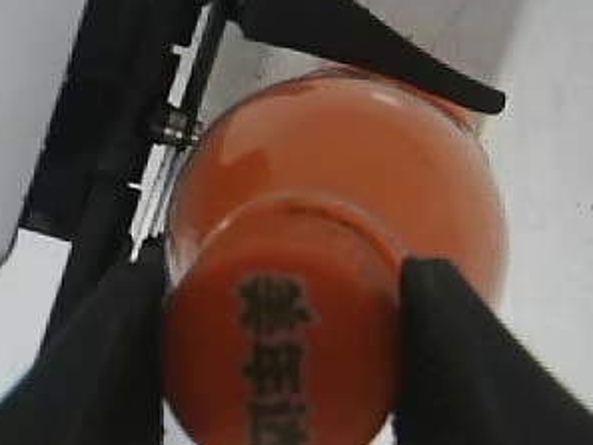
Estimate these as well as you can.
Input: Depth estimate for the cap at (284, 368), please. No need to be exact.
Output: 11 cm.
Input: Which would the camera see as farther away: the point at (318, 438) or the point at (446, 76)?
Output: The point at (446, 76).
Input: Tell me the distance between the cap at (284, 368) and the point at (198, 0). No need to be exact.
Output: 13 cm.
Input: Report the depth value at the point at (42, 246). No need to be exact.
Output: 37 cm.
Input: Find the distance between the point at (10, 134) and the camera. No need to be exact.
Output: 15 cm.
